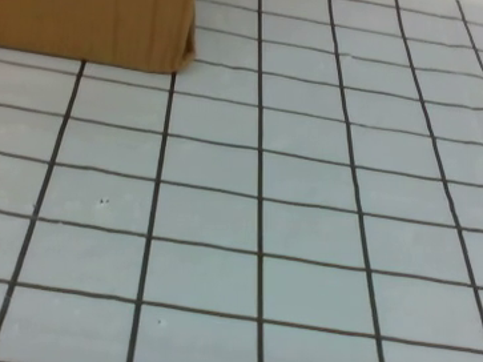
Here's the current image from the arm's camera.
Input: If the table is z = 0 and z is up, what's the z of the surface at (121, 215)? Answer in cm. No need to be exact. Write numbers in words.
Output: zero centimetres
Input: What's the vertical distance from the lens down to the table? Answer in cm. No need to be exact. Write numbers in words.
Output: twenty-two centimetres
